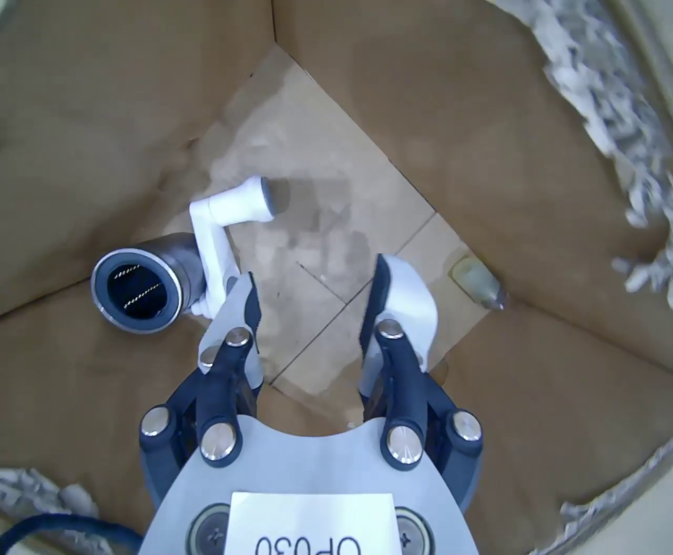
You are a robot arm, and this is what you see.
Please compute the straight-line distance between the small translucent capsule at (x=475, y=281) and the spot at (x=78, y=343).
~0.288 meters
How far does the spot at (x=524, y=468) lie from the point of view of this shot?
~0.137 meters
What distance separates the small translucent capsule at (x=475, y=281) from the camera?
~0.209 meters
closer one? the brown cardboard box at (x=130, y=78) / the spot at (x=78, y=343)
the brown cardboard box at (x=130, y=78)
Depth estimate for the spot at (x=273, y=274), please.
~0.214 meters
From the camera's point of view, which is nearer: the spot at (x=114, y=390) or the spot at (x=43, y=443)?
the spot at (x=43, y=443)
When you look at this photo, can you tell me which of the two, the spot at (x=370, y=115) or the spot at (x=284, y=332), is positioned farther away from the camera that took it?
the spot at (x=284, y=332)
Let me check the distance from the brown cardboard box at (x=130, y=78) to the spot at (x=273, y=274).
~0.146 meters
